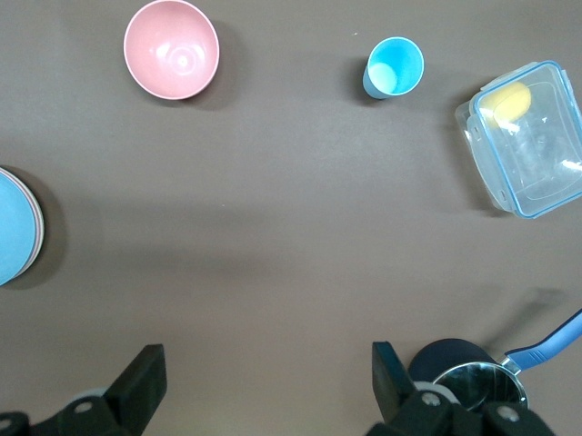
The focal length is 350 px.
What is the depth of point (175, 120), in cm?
55.6
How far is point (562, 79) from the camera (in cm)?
48.9
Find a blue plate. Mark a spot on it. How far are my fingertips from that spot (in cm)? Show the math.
Where the fingertips would meet: at (269, 347), depth: about 16.4 cm
Blue plate: at (16, 215), depth: about 55.1 cm
Forward = object depth - fingertip depth = 55.1 - 16.4 = 38.7 cm
Right of the fingertips: about -42.6 cm
Down from the fingertips: about -6.6 cm
Straight-line distance = sqrt(forward^2 + right^2 + down^2) = sqrt(38.7^2 + (-42.6)^2 + (-6.6)^2) = 57.9 cm
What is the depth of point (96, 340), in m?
0.604
